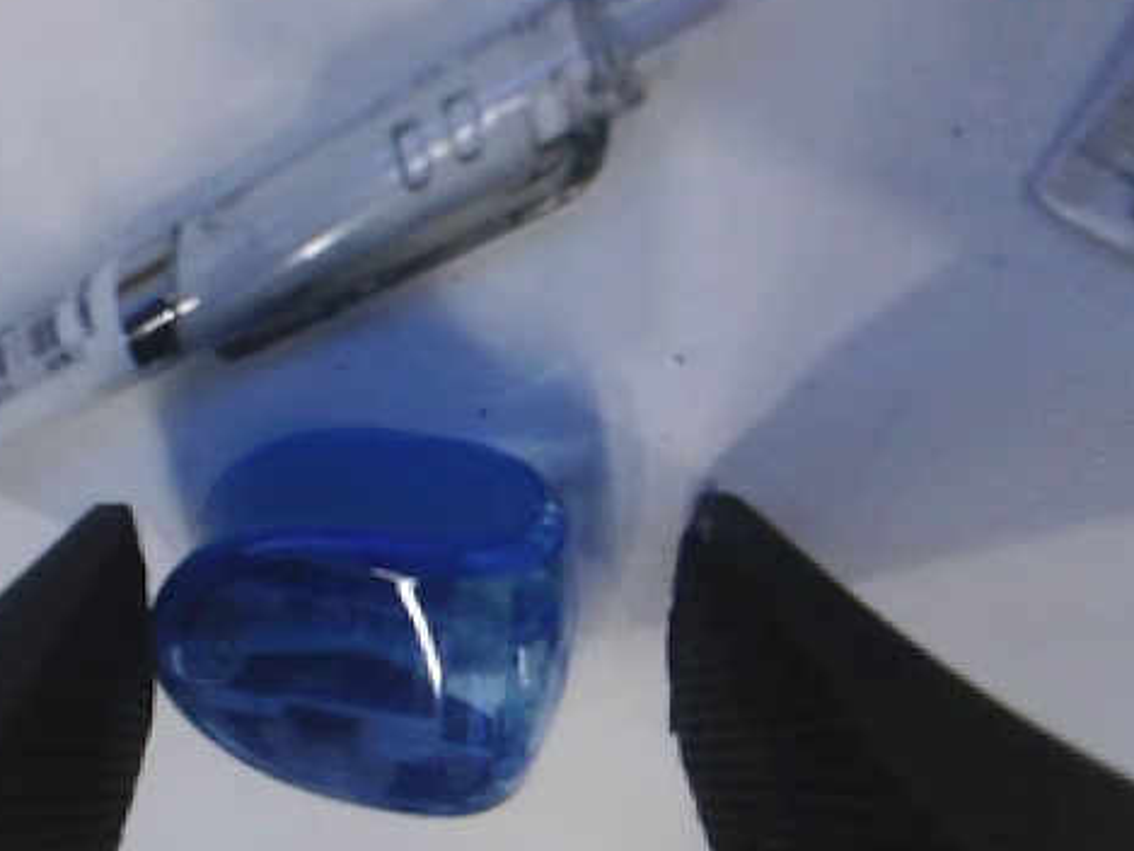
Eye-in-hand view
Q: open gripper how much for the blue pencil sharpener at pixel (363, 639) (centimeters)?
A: ~4.0 centimeters
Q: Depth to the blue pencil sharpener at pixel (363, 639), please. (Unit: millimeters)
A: ~113 millimeters
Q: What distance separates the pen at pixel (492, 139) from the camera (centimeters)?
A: ~9.5 centimeters
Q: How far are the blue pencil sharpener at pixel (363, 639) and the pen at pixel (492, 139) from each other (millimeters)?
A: ~50 millimeters
